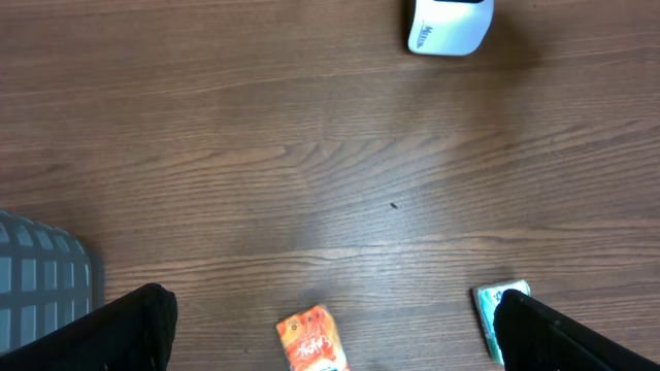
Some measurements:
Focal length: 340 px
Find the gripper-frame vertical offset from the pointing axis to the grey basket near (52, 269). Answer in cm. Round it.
Down: 10 cm.
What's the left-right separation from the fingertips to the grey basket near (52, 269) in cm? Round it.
Left: 22 cm.
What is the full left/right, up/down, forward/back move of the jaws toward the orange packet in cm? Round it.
Left: 2 cm, down: 19 cm, forward: 16 cm.
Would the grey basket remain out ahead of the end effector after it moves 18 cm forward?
No.
